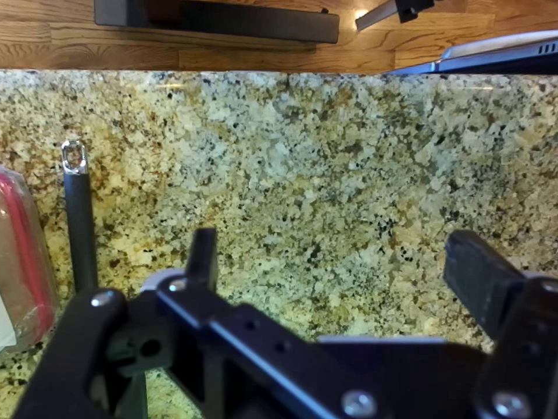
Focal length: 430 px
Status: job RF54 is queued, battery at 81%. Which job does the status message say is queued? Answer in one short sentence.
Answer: The queued job is RF54.
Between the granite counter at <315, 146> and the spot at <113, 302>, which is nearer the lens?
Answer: the spot at <113, 302>
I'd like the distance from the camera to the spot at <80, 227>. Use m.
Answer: 0.379 m
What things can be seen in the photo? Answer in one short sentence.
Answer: There is a speckled stone counter, a dark-handled utensil, a clear package with a red edge, a wood floor, some dark equipment past the counter's edge, and a black gripper.
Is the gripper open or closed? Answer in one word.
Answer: Open
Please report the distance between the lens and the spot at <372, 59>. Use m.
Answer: 1.452 m
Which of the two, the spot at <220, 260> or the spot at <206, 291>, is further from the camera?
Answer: the spot at <220, 260>
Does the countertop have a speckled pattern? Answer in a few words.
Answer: Yes, it's speckled.
